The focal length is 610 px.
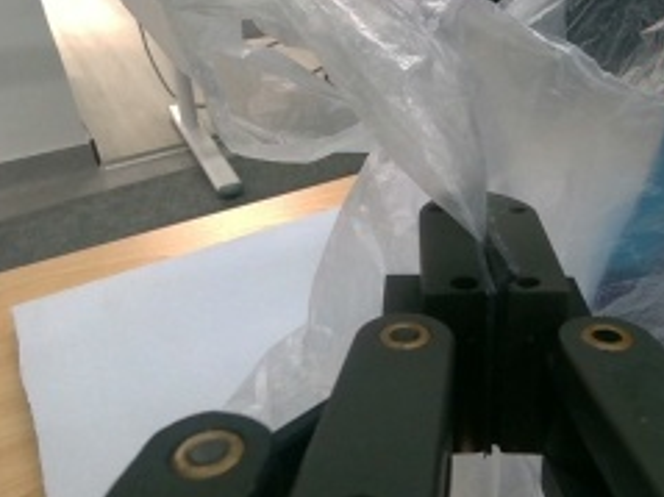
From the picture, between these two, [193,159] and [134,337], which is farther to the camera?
[193,159]

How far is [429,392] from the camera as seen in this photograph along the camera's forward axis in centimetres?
6.4

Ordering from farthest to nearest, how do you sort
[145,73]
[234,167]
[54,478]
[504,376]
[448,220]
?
[145,73] → [234,167] → [54,478] → [448,220] → [504,376]

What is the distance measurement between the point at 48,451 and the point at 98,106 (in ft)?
5.96

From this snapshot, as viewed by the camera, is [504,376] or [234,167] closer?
[504,376]

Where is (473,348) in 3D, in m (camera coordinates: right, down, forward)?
(0.020, 0.014, 0.083)

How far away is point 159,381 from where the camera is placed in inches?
15.24

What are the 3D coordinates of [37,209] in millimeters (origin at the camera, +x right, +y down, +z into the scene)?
(-701, -94, 1595)

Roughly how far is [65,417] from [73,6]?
2.67 meters

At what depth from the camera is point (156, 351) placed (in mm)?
406

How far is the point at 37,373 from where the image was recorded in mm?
397

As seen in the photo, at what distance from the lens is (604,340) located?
72 mm

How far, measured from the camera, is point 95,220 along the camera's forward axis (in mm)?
1564

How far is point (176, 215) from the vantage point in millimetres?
1577

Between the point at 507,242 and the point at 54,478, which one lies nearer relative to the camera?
the point at 507,242

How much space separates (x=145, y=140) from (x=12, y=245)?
50.5cm

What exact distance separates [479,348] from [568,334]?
0.049ft

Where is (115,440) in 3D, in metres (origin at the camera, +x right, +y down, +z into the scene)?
(-0.118, 0.107, 0.358)

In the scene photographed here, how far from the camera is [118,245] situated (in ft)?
1.69

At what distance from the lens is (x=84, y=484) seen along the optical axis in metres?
0.34

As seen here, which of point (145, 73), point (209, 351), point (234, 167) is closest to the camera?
point (209, 351)

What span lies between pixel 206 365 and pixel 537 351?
1.108 feet

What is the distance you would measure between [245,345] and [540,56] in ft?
1.07
